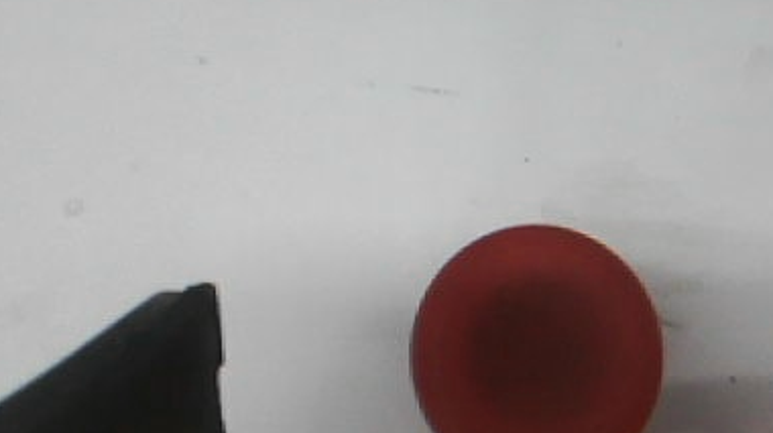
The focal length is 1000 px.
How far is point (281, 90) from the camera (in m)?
0.226
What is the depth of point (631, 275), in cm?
14.9
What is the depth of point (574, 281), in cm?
14.7
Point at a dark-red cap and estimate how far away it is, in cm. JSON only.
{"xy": [538, 354], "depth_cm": 14.4}
